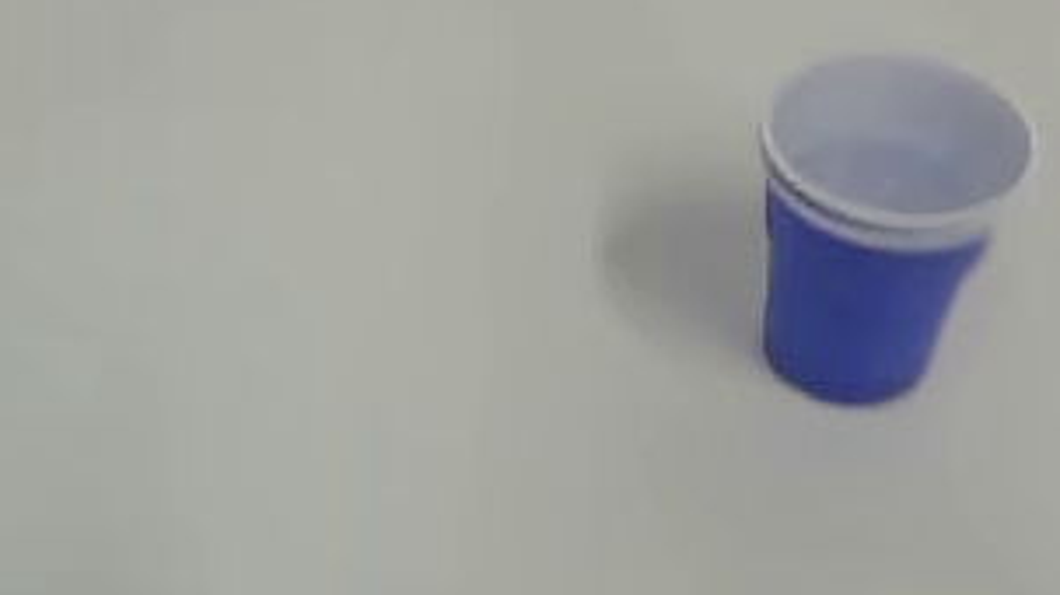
1. How long is the cup at x=893, y=155 in actual size, in millimeters? Number only.
94
2. The cup at x=893, y=155 is how far from the camera, in millimeters? Number only.
470
3. How wide should I open the fingers to get around the cup at x=893, y=155, in millimeters? Number only.
57
